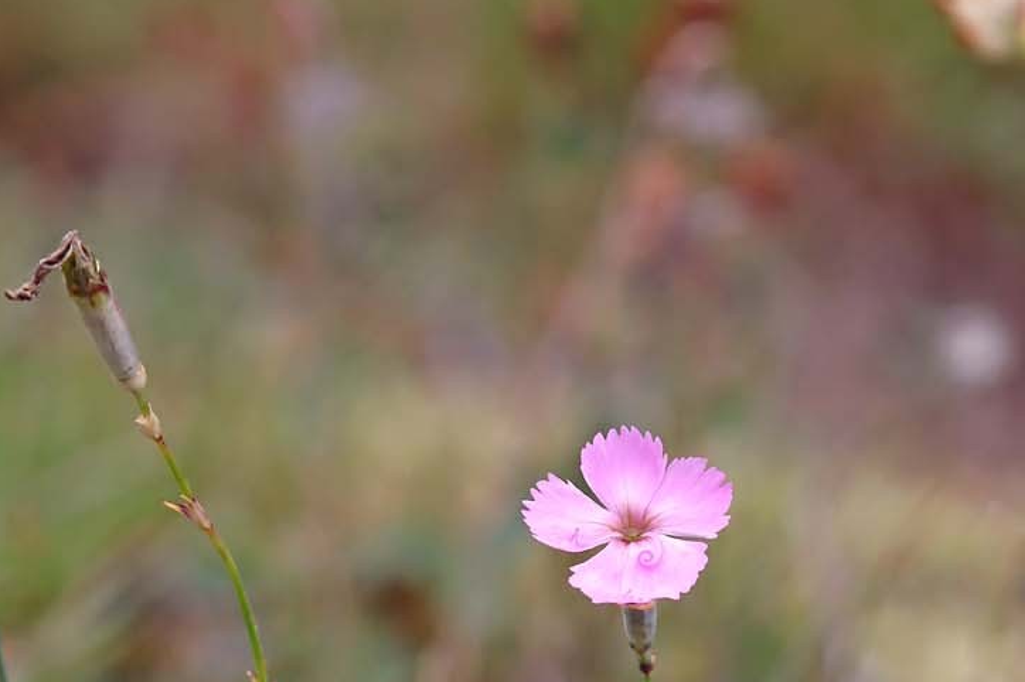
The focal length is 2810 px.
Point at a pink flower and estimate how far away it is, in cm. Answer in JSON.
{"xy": [633, 517], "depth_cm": 31.4}
